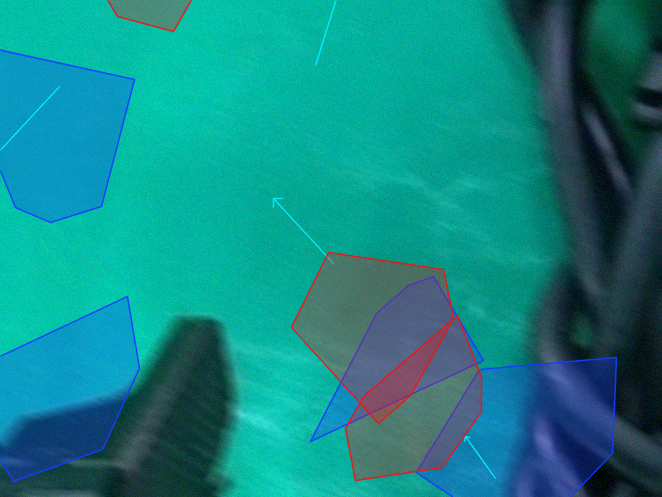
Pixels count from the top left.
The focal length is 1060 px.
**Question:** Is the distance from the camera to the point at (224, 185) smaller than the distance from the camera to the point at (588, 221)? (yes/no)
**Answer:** No.

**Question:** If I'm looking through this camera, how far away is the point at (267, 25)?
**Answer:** Approximately 0.169 meters.

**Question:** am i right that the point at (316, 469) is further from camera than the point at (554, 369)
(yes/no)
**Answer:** Yes.

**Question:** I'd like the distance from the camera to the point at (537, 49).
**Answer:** Approximately 0.143 meters.

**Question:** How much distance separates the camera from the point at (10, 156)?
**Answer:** Approximately 0.184 meters.

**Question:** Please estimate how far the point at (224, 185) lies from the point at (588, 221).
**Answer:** Approximately 0.062 meters.

